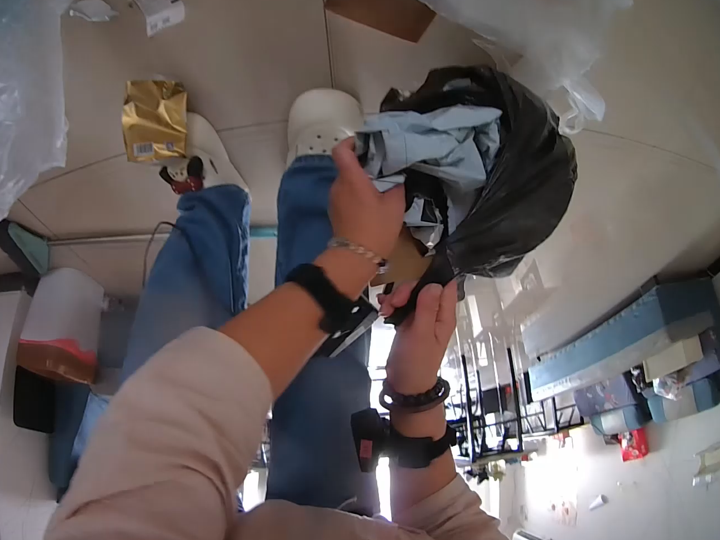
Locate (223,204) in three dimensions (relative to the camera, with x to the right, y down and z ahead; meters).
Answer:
(-0.211, -0.104, 0.497)

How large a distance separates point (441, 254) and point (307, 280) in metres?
0.122

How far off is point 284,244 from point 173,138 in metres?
0.238

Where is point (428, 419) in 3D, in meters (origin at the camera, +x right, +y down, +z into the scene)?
(0.067, 0.136, 0.290)

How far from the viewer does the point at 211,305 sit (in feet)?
1.411

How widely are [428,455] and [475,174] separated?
281mm

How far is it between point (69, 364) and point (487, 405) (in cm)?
387.1

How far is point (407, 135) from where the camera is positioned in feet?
0.897

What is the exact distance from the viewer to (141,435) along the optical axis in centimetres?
13.9

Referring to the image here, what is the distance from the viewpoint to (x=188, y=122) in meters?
0.422

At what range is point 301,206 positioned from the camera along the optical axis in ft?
1.706

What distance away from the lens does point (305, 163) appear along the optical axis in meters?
0.506

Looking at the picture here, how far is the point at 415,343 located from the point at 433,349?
1.8cm

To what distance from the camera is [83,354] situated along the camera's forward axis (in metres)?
0.712

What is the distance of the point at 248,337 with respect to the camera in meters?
0.254

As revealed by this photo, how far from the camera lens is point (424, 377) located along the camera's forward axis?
0.952ft

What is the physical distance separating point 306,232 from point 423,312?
288 mm

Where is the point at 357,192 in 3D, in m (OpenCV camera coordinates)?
(-0.002, -0.070, 0.301)
